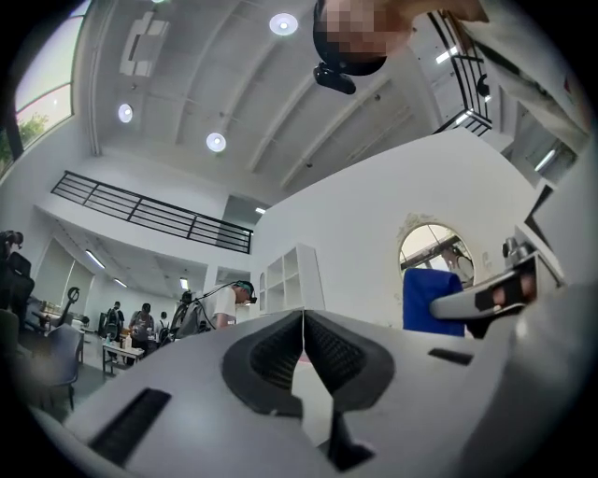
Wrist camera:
**Question:** Find the real distance, not the image one, between the surface at <206, 275> and the surface at <172, 230>. [feet] A rough figure will do.
**Answer:** Approximately 5 feet

**Question:** Need to know if the surface at <172, 230> is further from the camera than the surface at <348, 174>.
**Answer:** Yes

**Question:** how far away is the surface at <371, 207> from the camera in this shot
[feet] A rough figure will do.
**Answer:** Approximately 4 feet

**Question:** Depth estimate for the surface at <206, 275>, please. [feet] A rough figure will do.
**Answer:** Approximately 9 feet

**Question:** Please tell me whether the surface at <349, 203> or the surface at <172, 231> is farther from the camera.
**Answer:** The surface at <172, 231>

**Question:** How far from the camera would you say the surface at <320, 231> is, in feet? A rough figure will do.
**Answer:** Approximately 5 feet

**Question:** What distance is there between the surface at <172, 231> and the surface at <348, 174>, in feet? A rough figure will do.
**Answer:** Approximately 13 feet

